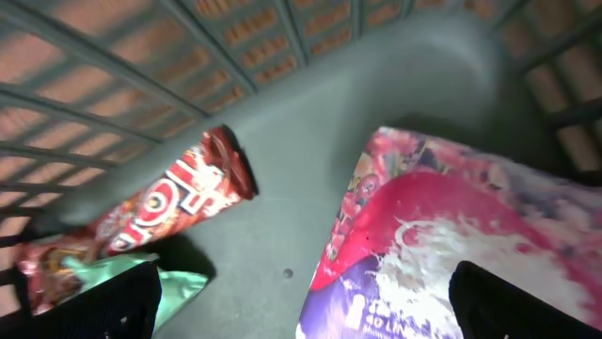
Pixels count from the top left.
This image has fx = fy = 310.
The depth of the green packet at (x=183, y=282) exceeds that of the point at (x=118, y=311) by 11.7 cm.
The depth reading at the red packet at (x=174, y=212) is 19.2 cm.
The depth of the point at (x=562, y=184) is 13.4 cm.
